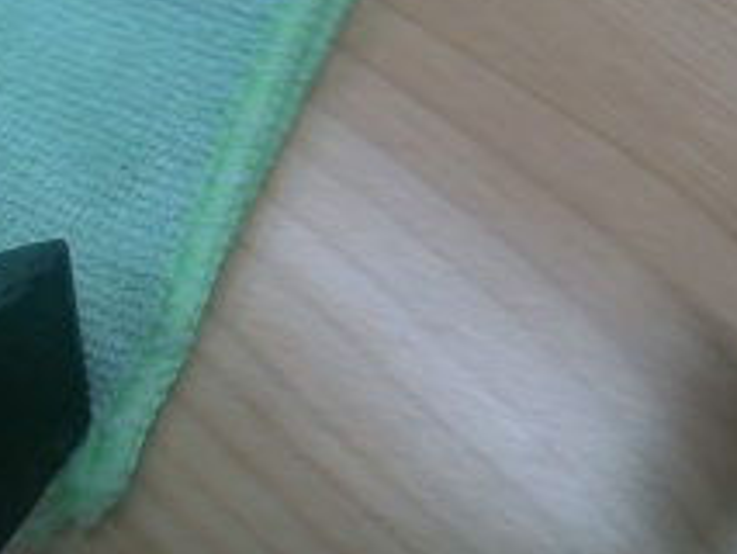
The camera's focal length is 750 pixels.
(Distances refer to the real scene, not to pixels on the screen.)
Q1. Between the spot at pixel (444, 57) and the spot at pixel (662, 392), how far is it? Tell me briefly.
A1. Just about 0.061 meters.

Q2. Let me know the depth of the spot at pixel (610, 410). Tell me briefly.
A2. Roughly 0.103 meters from the viewpoint.

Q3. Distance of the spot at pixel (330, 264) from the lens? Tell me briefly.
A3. 0.108 meters from the camera.

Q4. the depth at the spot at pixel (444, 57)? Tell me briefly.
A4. Close to 0.120 meters.

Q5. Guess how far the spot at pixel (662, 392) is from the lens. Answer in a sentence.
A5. I'd say 0.104 meters.

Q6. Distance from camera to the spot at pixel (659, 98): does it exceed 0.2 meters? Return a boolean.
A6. false

